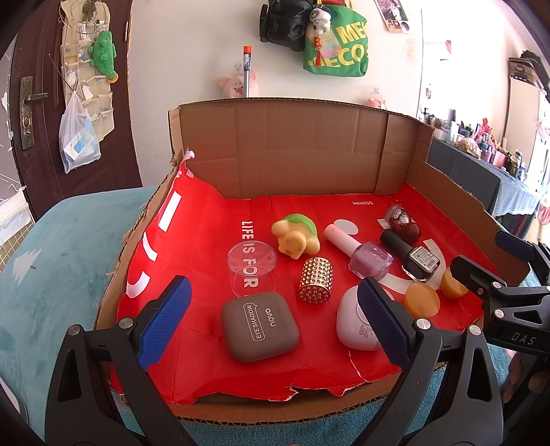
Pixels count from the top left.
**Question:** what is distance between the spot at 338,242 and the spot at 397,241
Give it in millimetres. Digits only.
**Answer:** 70

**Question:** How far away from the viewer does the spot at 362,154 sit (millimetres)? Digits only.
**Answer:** 278

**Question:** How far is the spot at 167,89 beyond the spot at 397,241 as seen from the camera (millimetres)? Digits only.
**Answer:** 683

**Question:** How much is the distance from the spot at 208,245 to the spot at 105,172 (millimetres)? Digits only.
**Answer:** 1002

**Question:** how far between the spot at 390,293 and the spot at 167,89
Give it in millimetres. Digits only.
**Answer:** 1254

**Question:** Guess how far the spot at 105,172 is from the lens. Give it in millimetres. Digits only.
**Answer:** 789

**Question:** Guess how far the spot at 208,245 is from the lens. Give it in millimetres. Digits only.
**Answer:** 199

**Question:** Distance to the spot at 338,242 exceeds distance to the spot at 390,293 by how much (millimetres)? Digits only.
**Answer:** 40

